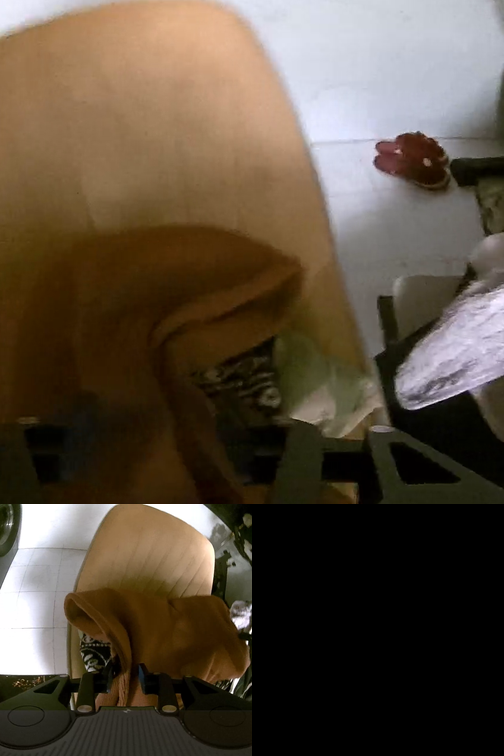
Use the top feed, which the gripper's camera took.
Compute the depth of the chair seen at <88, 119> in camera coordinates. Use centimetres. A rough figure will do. approx. 32 cm
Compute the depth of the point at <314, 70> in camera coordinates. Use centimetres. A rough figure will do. approx. 126 cm
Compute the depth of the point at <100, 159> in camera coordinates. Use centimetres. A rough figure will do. approx. 33 cm
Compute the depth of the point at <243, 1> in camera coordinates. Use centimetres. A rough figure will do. approx. 110 cm
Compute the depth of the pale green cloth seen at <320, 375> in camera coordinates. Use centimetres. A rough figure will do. approx. 27 cm
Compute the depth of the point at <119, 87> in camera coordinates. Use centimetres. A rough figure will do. approx. 31 cm
